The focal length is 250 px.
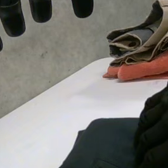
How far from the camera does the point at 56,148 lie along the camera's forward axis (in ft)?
1.441

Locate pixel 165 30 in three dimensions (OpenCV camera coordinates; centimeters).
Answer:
(17.0, -11.1, 53.0)

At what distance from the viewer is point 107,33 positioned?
105.1 centimetres

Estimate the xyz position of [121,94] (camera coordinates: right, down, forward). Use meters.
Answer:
(0.086, 0.024, 0.575)

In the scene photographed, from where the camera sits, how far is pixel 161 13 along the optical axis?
0.549 metres

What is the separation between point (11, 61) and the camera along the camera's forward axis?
75.0cm

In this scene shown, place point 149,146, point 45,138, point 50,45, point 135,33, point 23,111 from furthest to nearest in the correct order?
point 50,45 > point 23,111 > point 135,33 > point 45,138 > point 149,146

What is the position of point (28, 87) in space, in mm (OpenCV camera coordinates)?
(-174, 13, 791)

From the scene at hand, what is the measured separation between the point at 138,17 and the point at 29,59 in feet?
2.076

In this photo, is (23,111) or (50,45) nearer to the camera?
(23,111)

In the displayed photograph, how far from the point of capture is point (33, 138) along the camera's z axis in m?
0.512

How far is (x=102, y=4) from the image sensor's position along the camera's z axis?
103.2cm

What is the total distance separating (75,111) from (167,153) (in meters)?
0.374

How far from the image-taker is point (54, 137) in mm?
482

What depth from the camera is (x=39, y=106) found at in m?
0.692

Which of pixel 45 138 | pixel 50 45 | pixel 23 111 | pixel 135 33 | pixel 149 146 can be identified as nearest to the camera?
pixel 149 146

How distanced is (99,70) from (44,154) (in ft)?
1.491

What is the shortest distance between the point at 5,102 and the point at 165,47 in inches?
18.50

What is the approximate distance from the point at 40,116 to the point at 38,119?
0.055 ft

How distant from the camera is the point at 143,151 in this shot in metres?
0.237

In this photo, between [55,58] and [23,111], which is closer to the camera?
[23,111]

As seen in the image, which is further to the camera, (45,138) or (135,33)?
(135,33)

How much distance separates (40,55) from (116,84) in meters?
0.303
